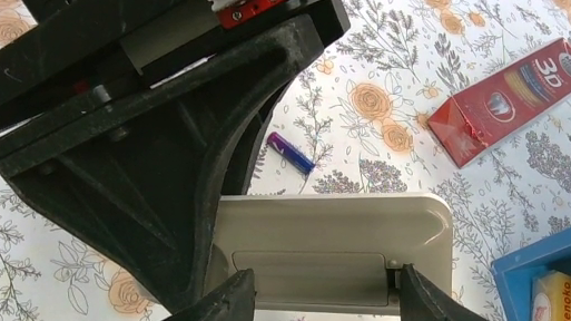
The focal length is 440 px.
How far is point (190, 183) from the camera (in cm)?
13.2
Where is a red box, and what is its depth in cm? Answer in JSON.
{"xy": [500, 104], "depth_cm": 39.0}
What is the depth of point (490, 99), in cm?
38.7
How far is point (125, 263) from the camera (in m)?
0.153
